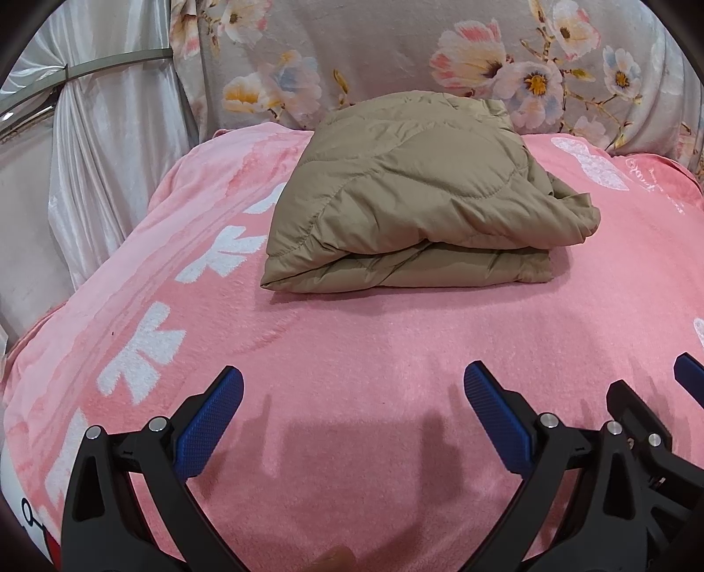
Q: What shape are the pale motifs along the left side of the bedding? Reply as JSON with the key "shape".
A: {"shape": "bow"}
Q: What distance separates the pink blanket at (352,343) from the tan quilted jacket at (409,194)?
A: 3.9 inches
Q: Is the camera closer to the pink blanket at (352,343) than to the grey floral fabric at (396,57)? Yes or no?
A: yes
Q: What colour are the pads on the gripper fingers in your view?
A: Dark blue
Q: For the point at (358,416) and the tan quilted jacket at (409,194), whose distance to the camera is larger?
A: the tan quilted jacket at (409,194)
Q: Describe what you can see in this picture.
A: A folded, puffy khaki quilted item lies on a pink blanket with pale motifs, with floral fabric behind it and black gripper fingers with blue pads in the foreground.
